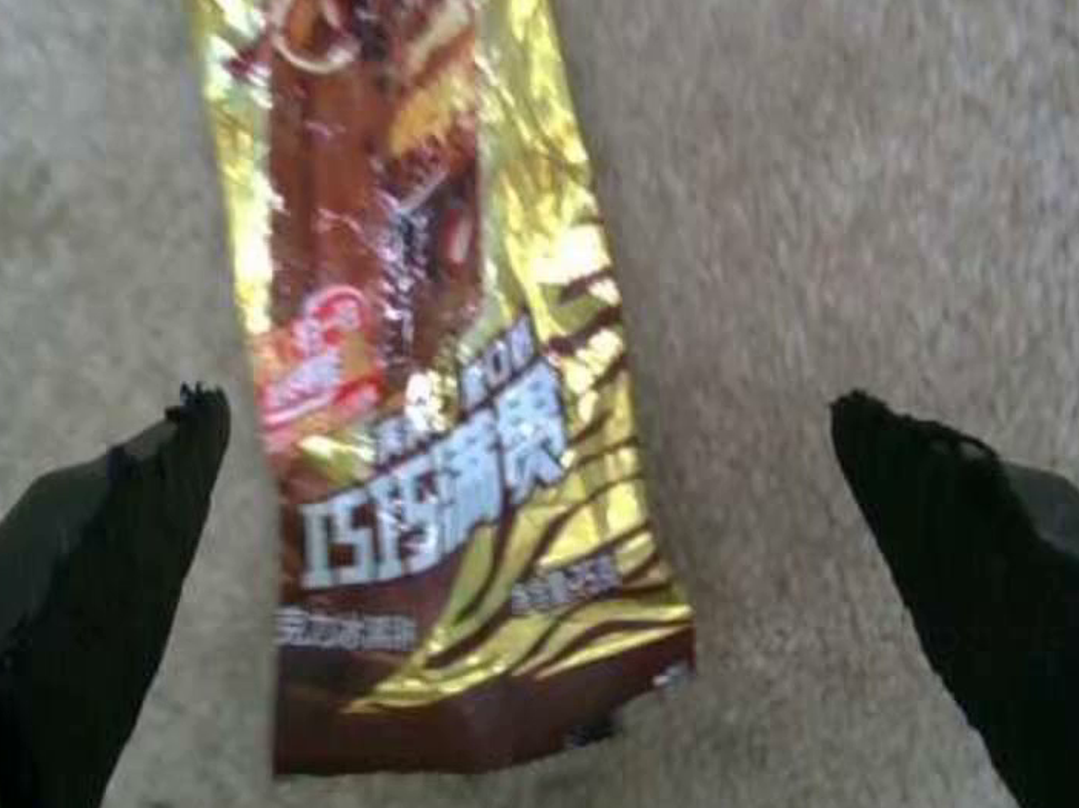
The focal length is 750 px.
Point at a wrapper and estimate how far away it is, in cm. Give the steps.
Position in the image: (431, 372)
Opposite edges: (244, 328), (618, 288)
Size in the image = sqrt((618 - 244)^2 + (328 - 288)^2) = 376 px
True size: about 7.4 cm
Depth = focal length * true size / size in the image = 750 * 7.4 / 376 = 14.8 cm
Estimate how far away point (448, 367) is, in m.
0.143
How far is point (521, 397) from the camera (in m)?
0.140
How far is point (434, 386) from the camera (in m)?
0.144
